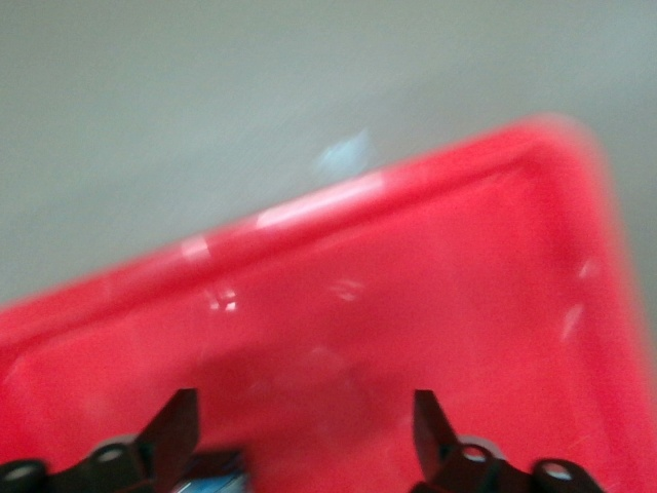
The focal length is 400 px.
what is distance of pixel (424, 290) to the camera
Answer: 21.8 centimeters.
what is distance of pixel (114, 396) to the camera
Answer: 20.0 centimeters.
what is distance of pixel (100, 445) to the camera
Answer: 20.1 centimeters.
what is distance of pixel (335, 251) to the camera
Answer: 20.8 centimeters.
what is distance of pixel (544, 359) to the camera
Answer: 23.3 centimeters.
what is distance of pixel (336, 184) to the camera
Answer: 20.6 centimeters.
